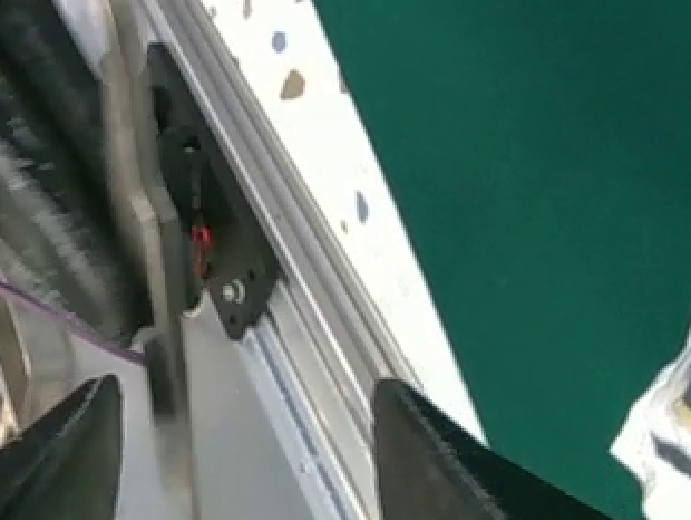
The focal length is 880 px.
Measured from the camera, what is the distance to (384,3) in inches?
14.20

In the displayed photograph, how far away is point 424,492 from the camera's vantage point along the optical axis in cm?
10.4

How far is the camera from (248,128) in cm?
48.3

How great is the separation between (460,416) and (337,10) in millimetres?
182

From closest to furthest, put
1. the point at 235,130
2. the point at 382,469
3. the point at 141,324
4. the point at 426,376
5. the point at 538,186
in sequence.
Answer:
the point at 141,324
the point at 382,469
the point at 538,186
the point at 426,376
the point at 235,130

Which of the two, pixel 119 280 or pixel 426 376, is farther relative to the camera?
pixel 426 376

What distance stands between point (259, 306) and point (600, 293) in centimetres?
23.6

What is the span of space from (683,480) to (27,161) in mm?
218

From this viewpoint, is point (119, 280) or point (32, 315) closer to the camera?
point (119, 280)

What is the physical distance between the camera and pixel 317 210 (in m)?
0.43

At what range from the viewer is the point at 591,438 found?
29.4cm

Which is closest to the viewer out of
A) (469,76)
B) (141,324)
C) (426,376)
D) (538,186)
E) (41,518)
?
(41,518)

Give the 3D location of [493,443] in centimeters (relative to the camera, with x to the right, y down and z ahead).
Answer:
(5.5, 6.9, 33.6)

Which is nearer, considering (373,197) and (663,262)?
(663,262)

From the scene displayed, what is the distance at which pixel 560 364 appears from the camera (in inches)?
11.88

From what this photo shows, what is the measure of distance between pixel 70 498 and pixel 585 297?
21.8 centimetres

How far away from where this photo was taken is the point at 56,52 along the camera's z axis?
4.22 inches

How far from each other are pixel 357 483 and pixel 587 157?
209 mm

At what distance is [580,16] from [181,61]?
0.31m

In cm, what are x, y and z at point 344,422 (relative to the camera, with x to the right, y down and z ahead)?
(-0.1, 7.9, 42.6)

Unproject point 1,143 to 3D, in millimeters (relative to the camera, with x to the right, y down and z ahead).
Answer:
(-42, -14, 103)

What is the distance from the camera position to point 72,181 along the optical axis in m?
0.10

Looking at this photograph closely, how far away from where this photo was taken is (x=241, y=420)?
0.53 metres
